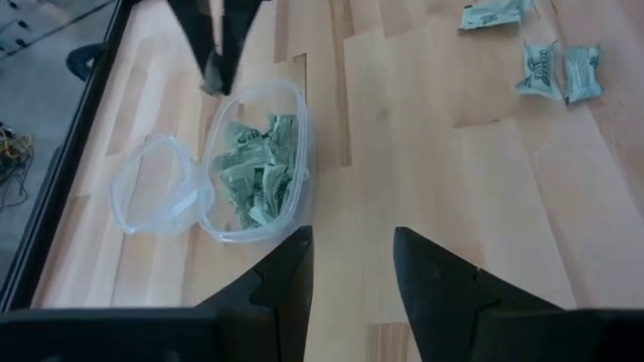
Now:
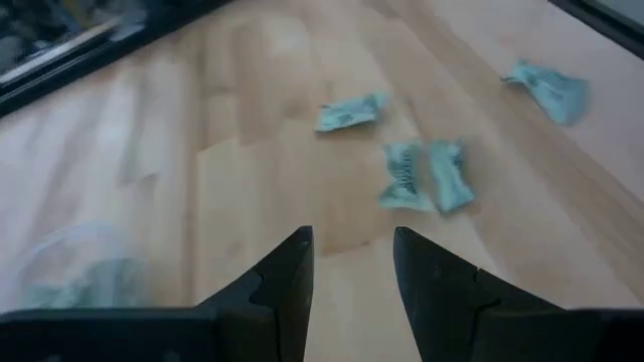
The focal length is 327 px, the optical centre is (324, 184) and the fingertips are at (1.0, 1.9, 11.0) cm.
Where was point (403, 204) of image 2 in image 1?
[537, 92]
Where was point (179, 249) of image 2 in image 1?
[336, 117]
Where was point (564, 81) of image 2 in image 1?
out of view
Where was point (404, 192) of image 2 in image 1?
[538, 83]
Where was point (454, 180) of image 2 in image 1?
[588, 77]
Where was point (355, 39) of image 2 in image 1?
out of view
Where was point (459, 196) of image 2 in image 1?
[587, 91]
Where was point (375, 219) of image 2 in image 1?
[507, 102]
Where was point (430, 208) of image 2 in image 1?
[559, 98]
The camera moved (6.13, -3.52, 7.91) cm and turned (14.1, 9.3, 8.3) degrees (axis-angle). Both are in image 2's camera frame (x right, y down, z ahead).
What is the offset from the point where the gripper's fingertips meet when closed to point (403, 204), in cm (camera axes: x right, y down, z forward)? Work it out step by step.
Same point in image 1: (537, 92)
Lens distortion: small
With the camera's turn undone = (537, 92) rotated by (-14.1, -9.3, -8.3) degrees = (453, 156)
Shift in x = 453 − 403 = 50 px
Pixels from centre = 453 − 324 = 129 px
Depth = (focal length × move right − pixels from centre × move ahead) ÷ shift = (327 × 6.13 − 129 × 7.91) ÷ 50 = (2004.51 − 1020.39) ÷ 50 = 984.12 ÷ 50 = 19.7 cm
Right of the camera = (x − centre x) × depth ÷ focal length = (403 − 324) × 19.7 ÷ 327 = 4.8 cm
Down from the camera = (y − centre y) × depth ÷ focal length = (204 − 184) × 19.7 ÷ 327 = 1.2 cm
Offset = (right, down, depth) − fingertips = (4.8, 1.2, 19.7) − (1.0, 1.9, 11.0) = (3.8, -0.7, 8.7) cm
Between the fingers? no
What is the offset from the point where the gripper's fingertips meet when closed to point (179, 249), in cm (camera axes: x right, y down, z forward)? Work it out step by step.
Same point in image 1: (336, 117)
Lens distortion: small
With the camera's turn undone = (336, 117) rotated by (-14.1, -9.3, -8.3) degrees = (279, 201)
Shift in x = 279 − 179 = 100 px
Pixels from centre = 279 − 324 = -45 px
Depth = (focal length × move right − pixels from centre × move ahead) ÷ shift = (327 × 6.13 − (-45) × 7.91) ÷ 100 = (2004.51 − (-355.95)) ÷ 100 = 2360.46 ÷ 100 = 23.6 cm
Right of the camera ≈ -10.6 cm
Down from the camera ≈ 4.8 cm
Offset = (right, down, depth) − fingertips = (-10.6, 4.8, 23.6) − (1.0, 1.9, 11.0) = (-11.6, 2.9, 12.6) cm
Between the fingers? no
